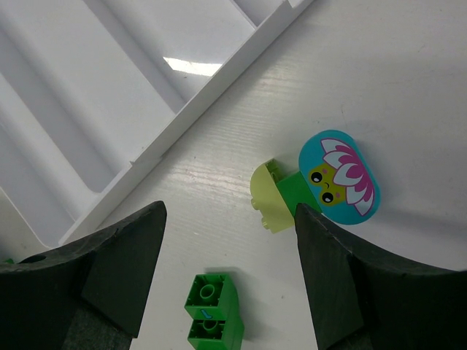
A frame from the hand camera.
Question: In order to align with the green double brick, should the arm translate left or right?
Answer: left

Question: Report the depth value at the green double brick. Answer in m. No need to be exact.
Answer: approximately 0.22 metres

